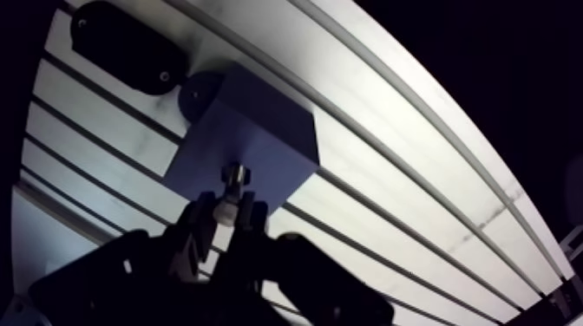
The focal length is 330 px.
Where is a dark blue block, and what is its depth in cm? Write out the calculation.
Pixel: (253, 130)
Edges: (198, 122), (298, 188)
Apparent size = √((298 - 198)² + (188 - 122)²) = 120 px
Real size ≈ 7.3 cm
Depth = focal length × real size / apparent size = 330 × 7.3 / 120 = 20.1 cm
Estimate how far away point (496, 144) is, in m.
0.27
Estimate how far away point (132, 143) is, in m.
0.27
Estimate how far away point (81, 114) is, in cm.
25.4
